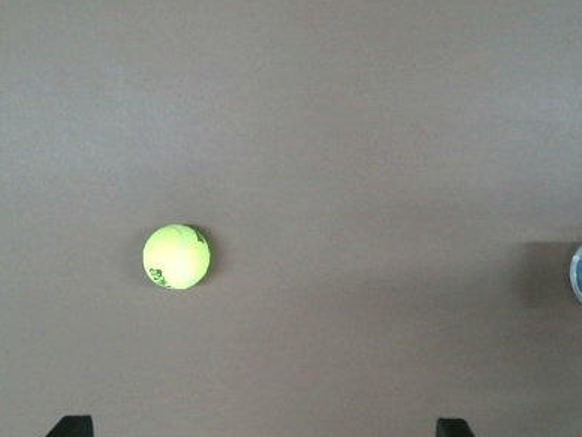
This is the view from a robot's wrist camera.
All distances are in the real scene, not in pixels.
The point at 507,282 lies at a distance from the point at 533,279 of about 1.2 in.
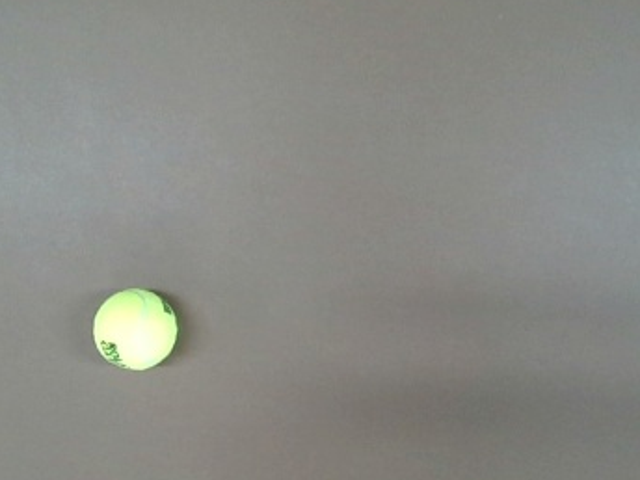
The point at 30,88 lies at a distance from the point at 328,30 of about 10.3 in.
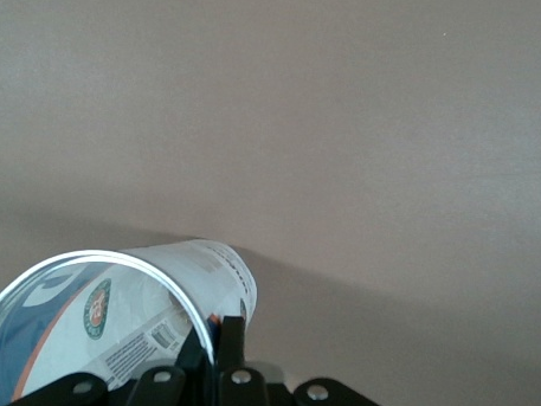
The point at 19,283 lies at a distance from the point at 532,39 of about 13.5 in.
